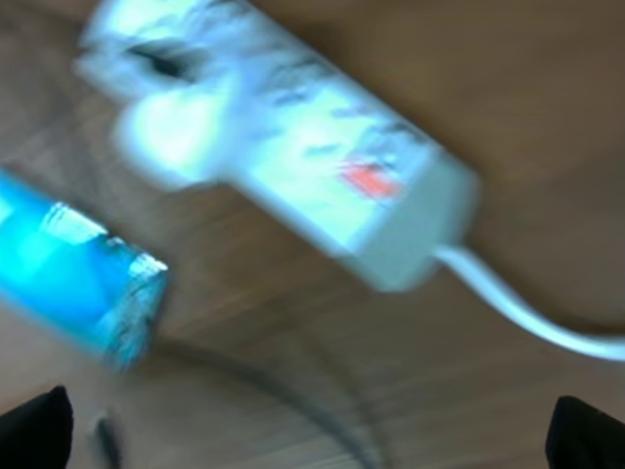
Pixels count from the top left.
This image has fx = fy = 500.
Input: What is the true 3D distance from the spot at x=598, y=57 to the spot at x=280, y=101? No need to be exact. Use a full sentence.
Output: From the spot at x=598, y=57 to the spot at x=280, y=101 it is 14 cm.
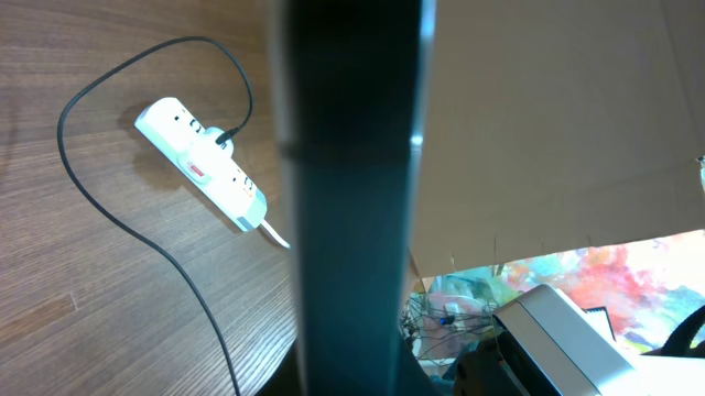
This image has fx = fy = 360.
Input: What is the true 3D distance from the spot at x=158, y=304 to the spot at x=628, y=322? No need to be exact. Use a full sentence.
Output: From the spot at x=158, y=304 to the spot at x=628, y=322 it is 268 cm.
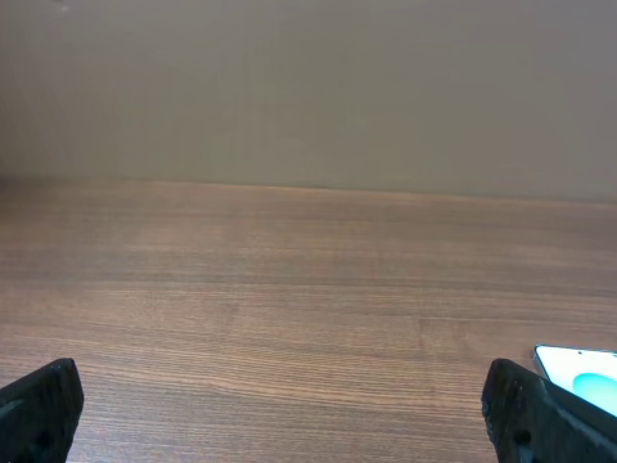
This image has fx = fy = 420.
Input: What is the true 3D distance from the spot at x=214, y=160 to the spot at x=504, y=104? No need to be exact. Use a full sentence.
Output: From the spot at x=214, y=160 to the spot at x=504, y=104 it is 42 cm.
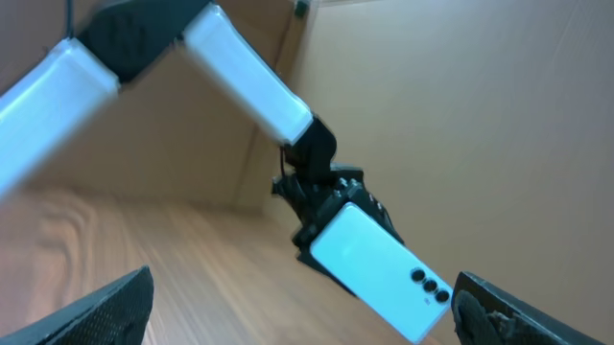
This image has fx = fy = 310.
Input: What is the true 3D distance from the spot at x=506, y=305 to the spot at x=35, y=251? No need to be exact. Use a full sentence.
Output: From the spot at x=506, y=305 to the spot at x=35, y=251 it is 69 cm.
